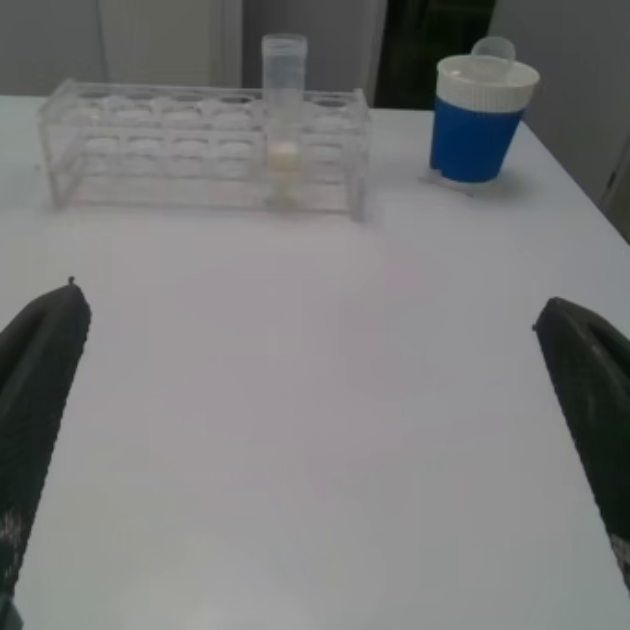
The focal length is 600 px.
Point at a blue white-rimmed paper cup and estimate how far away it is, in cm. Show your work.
Position in the image: (478, 104)
Edges: (435, 116), (518, 122)
Apparent size = sqrt((518 - 435)^2 + (122 - 116)^2) = 83 px
True size ≈ 6.4 cm
Distance from the camera = focal length * true size / apparent size = 600 * 6.4 / 83 = 46.3 cm
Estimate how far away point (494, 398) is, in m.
0.32
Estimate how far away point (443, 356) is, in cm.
34.1
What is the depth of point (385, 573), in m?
0.24
